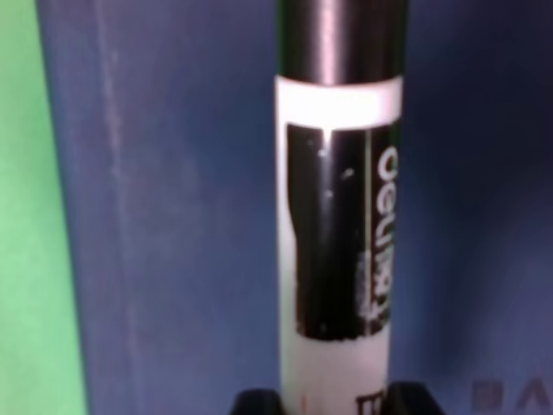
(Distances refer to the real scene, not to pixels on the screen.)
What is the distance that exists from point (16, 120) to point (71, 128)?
24mm

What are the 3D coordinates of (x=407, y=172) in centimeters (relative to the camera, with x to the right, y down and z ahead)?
(3.2, -0.8, 19.1)

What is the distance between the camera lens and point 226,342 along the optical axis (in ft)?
0.660

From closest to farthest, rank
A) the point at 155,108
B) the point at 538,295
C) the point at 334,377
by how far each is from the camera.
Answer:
the point at 334,377 < the point at 155,108 < the point at 538,295

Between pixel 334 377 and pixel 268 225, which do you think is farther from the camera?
pixel 268 225

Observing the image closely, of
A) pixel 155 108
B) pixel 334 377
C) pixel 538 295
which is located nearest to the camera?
pixel 334 377

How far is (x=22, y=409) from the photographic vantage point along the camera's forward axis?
0.726 feet

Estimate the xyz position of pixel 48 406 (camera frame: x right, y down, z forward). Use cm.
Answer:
(-6.3, 5.6, 22.1)

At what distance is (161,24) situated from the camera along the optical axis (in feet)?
0.587

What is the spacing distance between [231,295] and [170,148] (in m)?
0.040

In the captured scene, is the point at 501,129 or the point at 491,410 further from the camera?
the point at 491,410

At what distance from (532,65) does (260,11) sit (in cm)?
6.4

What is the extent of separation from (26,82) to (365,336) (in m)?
0.130

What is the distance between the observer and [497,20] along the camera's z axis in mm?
183

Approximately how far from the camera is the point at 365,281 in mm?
99

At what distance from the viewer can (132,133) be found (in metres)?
0.186

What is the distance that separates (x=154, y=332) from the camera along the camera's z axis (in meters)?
0.200

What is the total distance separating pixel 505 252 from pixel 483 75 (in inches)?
1.77

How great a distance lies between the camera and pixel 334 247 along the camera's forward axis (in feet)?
0.319

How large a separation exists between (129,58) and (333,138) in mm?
100

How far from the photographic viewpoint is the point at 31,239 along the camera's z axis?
0.686ft

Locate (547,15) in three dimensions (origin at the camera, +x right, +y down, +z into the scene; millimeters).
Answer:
(62, -44, 183)

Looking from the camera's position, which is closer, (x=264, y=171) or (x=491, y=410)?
(x=264, y=171)
